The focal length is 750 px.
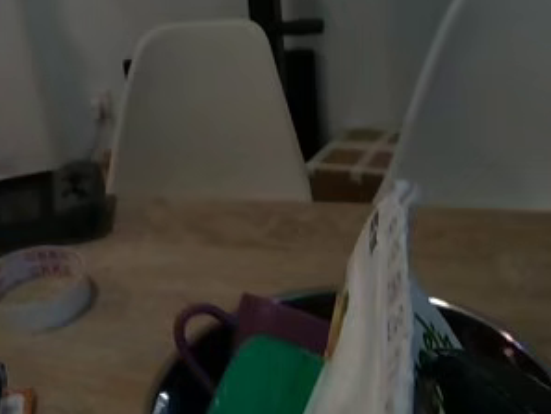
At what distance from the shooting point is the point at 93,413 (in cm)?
45.3

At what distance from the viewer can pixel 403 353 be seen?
0.332 ft

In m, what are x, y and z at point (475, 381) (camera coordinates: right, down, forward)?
(0.024, 0.021, 0.096)

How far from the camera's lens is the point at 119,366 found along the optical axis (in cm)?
49.5

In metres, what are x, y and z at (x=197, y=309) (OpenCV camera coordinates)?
(-0.042, 0.055, 0.398)

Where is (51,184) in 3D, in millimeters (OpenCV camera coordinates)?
(-221, -22, 715)

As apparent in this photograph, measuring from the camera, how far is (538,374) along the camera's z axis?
1.217 ft

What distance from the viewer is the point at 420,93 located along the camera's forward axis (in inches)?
43.78

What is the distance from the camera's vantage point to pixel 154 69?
1.156 metres

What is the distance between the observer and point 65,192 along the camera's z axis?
2.292 feet

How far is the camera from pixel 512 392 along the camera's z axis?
0.302 feet

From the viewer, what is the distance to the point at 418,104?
1.113m
